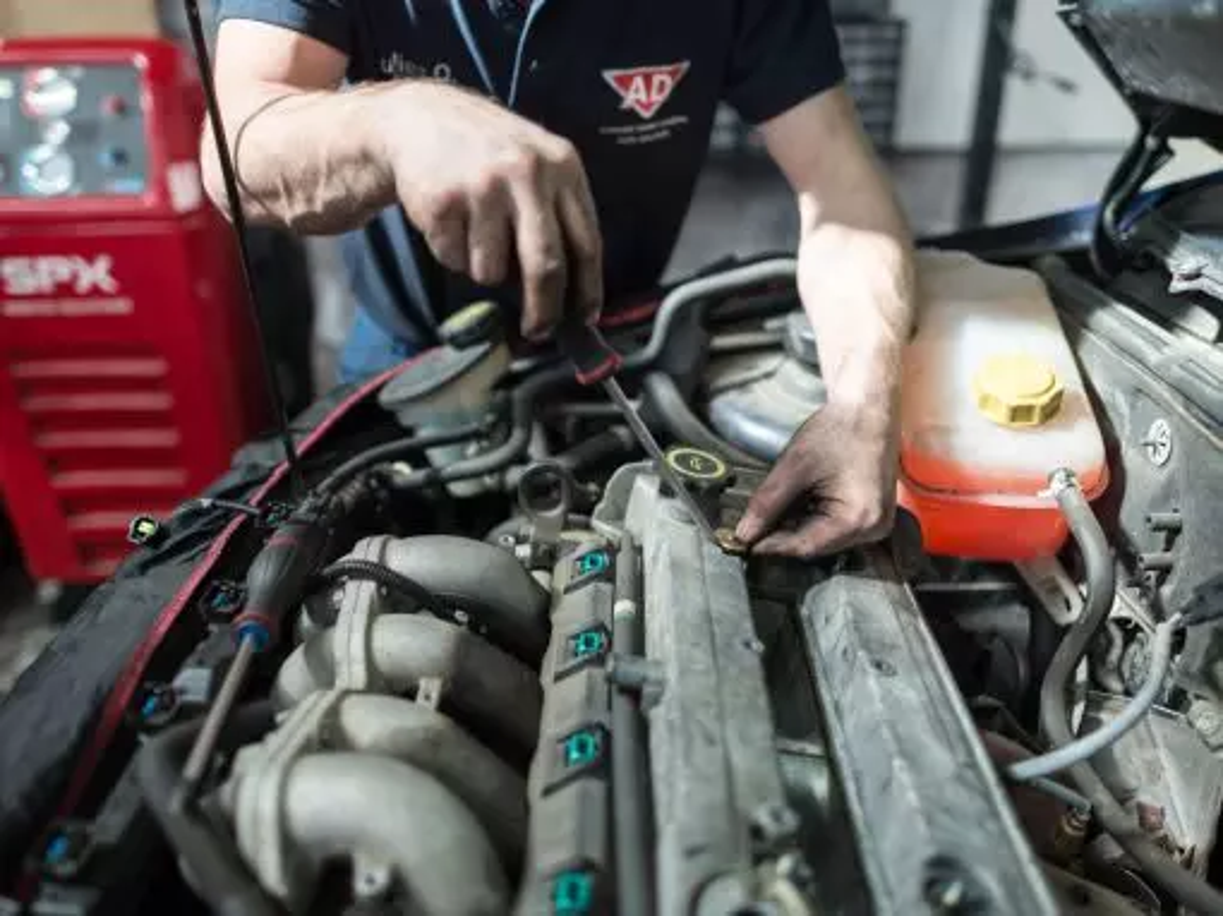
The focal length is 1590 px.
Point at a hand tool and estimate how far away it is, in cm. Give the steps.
Position in the image: (605, 375)
Edges: (564, 317), (715, 543)
Span in pixels = sqrt((715 - 564)^2 + (543 - 317)^2) = 272 px
Physical span: about 17.9 cm
Depth = focal length * physical span / span in pixels = 1590 * 17.9 / 272 = 104.6 cm
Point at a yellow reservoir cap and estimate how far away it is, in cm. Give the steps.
Position in the image: (1017, 389)
Edges: (974, 382), (1061, 399)
Span in pixels = sqrt((1061 - 974)^2 + (399 - 382)^2) = 89 px
Physical span: about 6.2 cm
Depth = focal length * physical span / span in pixels = 1590 * 6.2 / 89 = 110.8 cm
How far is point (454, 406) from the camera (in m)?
1.20
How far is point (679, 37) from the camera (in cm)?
141.5
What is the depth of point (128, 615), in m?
1.02
